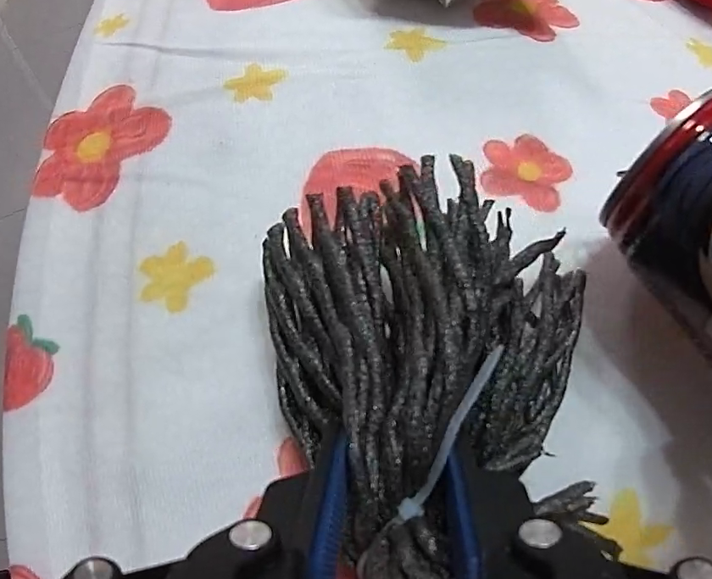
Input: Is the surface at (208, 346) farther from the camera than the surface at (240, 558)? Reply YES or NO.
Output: YES
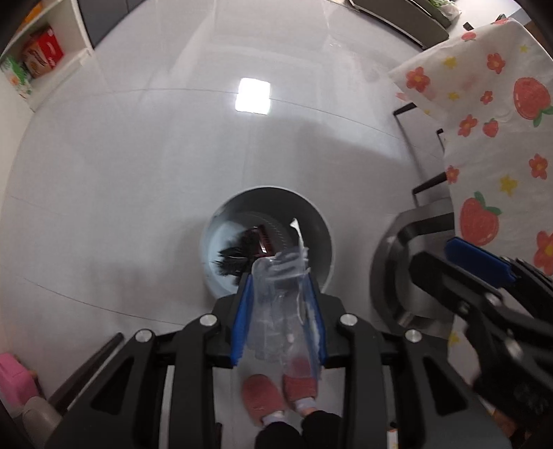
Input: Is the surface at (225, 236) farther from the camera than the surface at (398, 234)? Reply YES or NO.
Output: NO
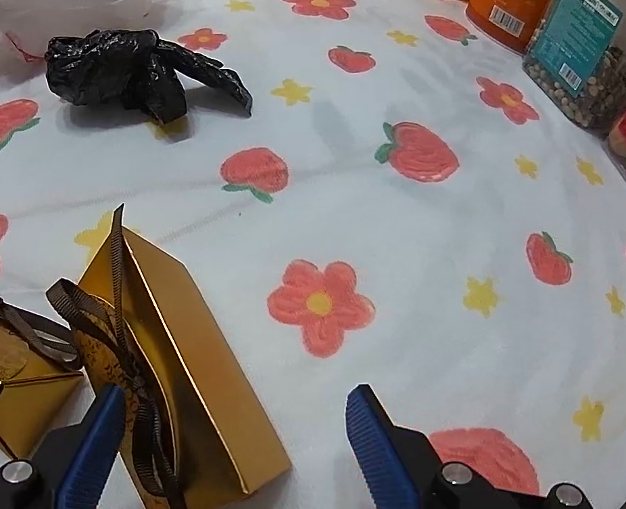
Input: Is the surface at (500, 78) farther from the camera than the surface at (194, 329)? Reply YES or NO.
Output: YES
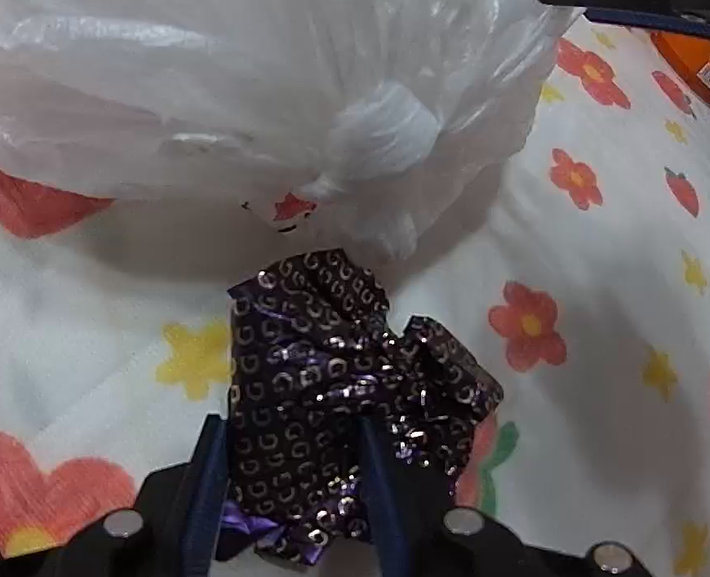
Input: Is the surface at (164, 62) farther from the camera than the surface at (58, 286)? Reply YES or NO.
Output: NO
